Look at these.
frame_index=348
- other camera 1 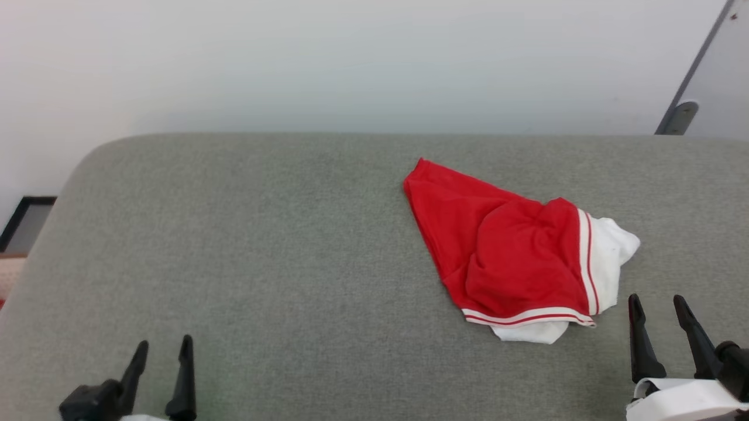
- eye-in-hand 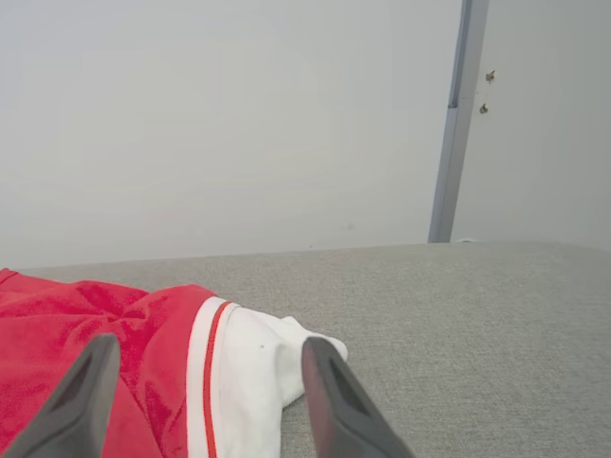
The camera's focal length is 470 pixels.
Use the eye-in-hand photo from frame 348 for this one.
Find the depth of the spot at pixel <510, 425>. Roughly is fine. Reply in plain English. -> Along the camera's viewing axis, the spot at pixel <510, 425> is 250 millimetres out.
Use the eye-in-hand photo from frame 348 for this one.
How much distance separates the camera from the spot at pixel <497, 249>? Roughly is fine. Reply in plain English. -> The spot at pixel <497, 249> appears at a camera distance of 482 millimetres.
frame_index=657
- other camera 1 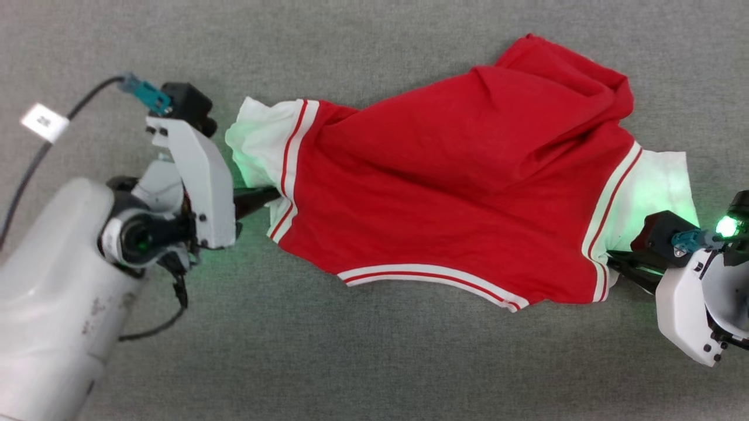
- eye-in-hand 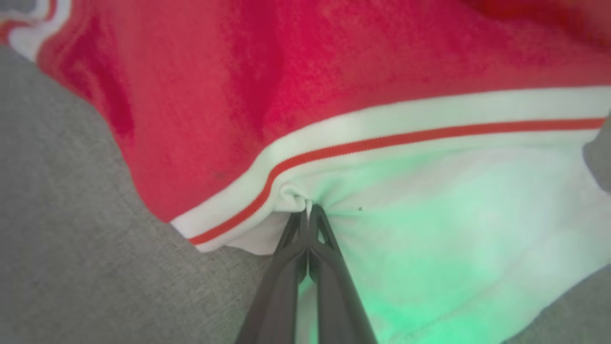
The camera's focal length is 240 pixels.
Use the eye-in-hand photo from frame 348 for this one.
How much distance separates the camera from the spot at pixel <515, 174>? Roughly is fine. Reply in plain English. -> Relative to the camera, the spot at pixel <515, 174> sits at a depth of 684 millimetres.
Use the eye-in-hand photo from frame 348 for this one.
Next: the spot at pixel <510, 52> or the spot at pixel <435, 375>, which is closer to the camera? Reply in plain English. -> Depth-wise, of the spot at pixel <510, 52> and the spot at pixel <435, 375>, the nearer is the spot at pixel <435, 375>.
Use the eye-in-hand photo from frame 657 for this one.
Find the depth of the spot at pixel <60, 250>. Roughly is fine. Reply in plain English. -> As far as I can tell, the spot at pixel <60, 250> is 84 millimetres from the camera.
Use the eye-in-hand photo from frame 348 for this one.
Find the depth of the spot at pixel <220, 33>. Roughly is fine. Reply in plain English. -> Along the camera's viewing axis, the spot at pixel <220, 33> is 557 millimetres out.
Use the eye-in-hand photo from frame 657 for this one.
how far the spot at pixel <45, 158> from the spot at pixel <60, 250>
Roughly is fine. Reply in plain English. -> The straight-line distance between the spot at pixel <45, 158> and the spot at pixel <60, 250> is 35 millimetres.
